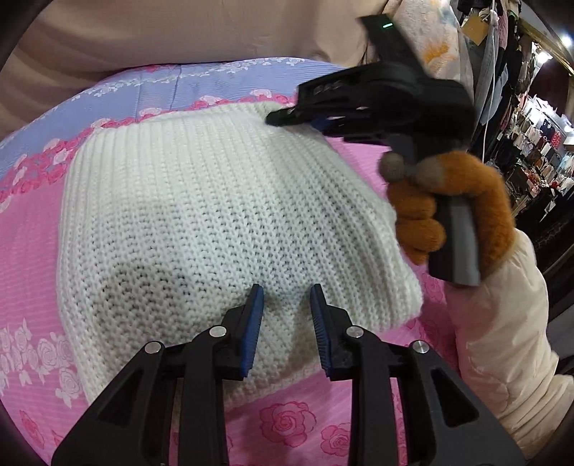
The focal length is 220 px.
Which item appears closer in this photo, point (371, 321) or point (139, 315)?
point (139, 315)

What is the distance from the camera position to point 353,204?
13.4 centimetres

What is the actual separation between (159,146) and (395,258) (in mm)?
184

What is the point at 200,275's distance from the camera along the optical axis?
0.11 meters

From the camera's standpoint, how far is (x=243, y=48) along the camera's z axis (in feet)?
1.28

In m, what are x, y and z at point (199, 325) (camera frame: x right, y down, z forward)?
(-0.044, 0.047, 0.100)

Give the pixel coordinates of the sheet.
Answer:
[43,286]

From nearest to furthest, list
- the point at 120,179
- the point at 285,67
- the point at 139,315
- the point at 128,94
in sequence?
1. the point at 139,315
2. the point at 120,179
3. the point at 128,94
4. the point at 285,67

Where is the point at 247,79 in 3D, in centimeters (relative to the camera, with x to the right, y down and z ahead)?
(-7.7, -30.4, 35.4)

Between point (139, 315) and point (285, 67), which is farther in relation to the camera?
point (285, 67)

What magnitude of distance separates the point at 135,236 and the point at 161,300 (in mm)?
39

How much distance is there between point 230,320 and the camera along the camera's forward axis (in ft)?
0.28

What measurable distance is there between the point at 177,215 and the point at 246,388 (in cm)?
10.3

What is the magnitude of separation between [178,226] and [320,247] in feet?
0.27

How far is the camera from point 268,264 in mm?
122

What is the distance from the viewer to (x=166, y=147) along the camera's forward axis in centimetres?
14.0

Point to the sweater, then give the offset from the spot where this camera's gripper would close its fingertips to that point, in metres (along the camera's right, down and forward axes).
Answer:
(215,229), offset (-0.040, -0.037, -0.010)

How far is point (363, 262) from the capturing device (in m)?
0.12

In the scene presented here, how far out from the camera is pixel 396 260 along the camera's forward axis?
0.404ft
